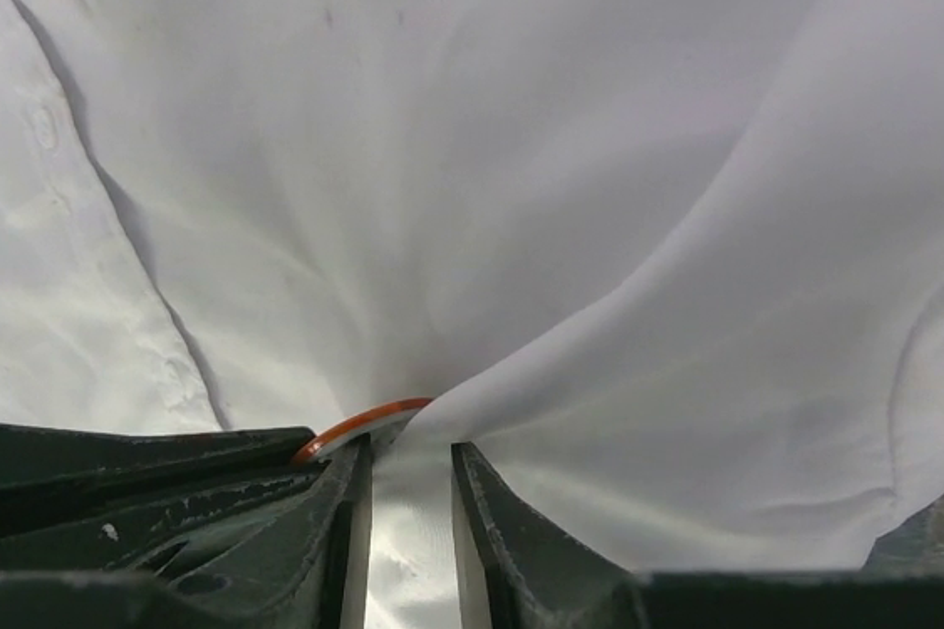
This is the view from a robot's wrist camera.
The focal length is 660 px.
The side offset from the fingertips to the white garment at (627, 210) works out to 0.038 m right.
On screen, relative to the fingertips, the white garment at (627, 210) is higher.
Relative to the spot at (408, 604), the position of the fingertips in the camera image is higher.
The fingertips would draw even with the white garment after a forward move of 0.013 m.
